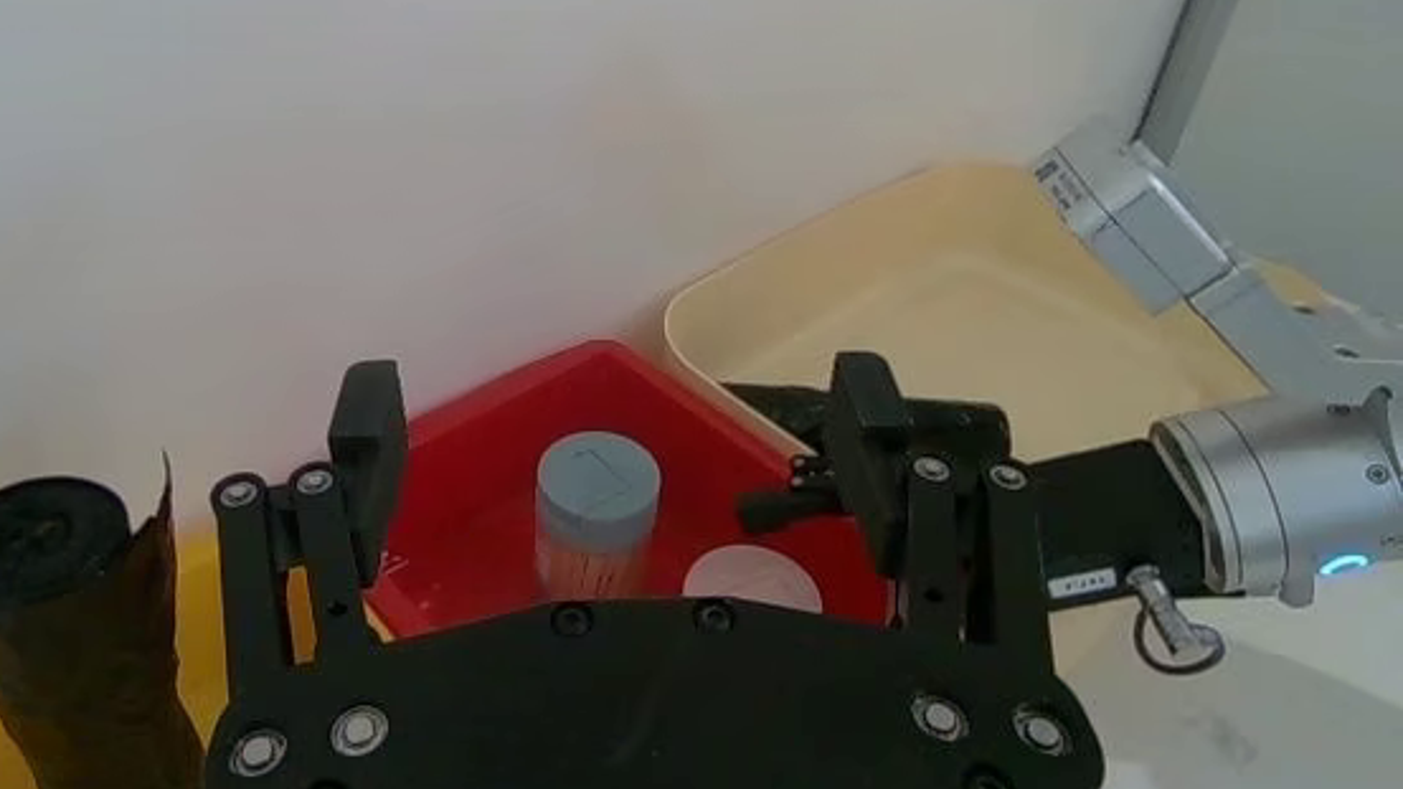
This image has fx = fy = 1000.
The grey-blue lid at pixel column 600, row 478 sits 41.4 cm from the camera.
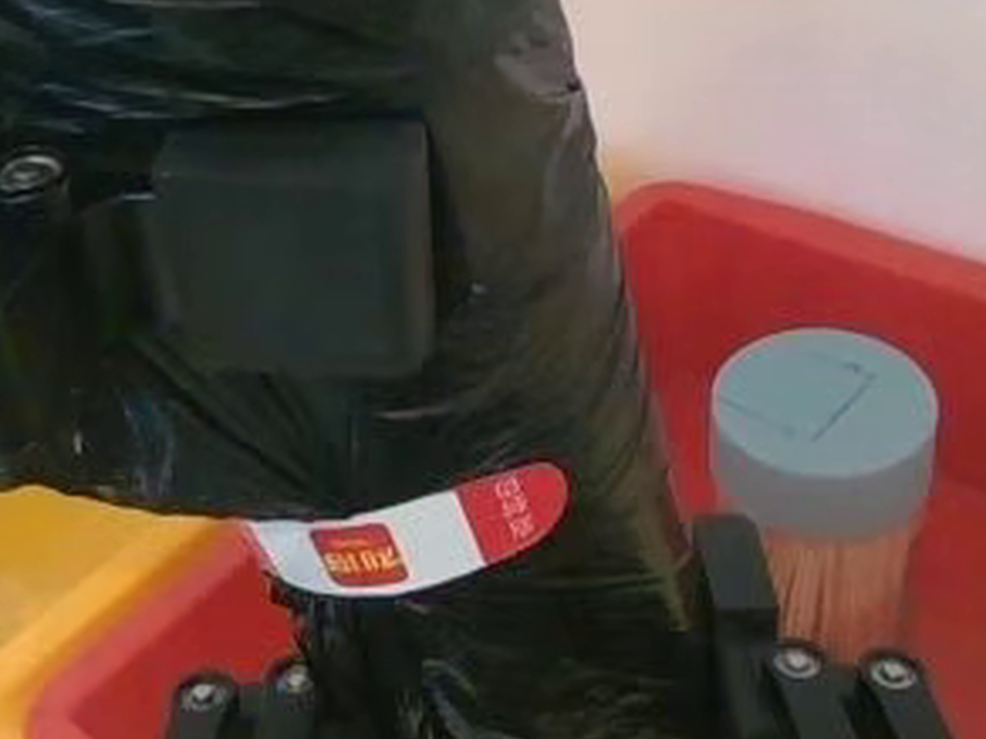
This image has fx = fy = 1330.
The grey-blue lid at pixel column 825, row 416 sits 29.2 cm from the camera.
